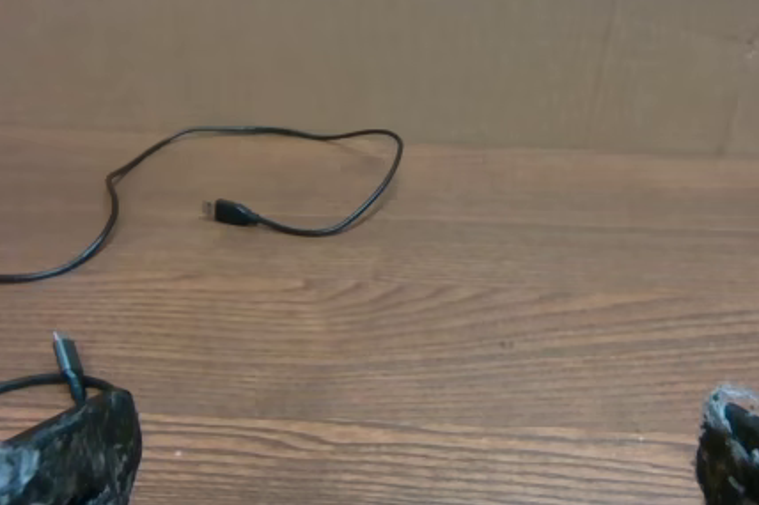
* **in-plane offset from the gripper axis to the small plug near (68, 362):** 196 mm to the left and 133 mm down
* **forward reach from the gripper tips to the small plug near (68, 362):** 175 mm
